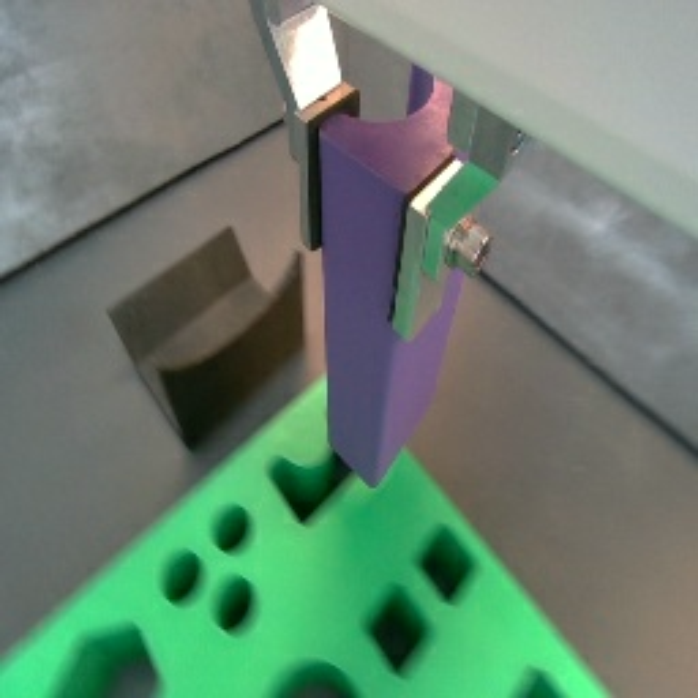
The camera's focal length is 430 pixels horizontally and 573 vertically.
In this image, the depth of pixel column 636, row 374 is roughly 35 cm.
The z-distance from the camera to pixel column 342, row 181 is 13 cm.
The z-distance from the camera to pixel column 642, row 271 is 35 cm.
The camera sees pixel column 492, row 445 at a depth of 33 cm.
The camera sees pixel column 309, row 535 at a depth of 24 cm.
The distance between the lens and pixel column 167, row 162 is 48 cm.
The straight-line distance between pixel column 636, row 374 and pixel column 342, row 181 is 34 cm.
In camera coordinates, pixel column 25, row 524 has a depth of 29 cm.
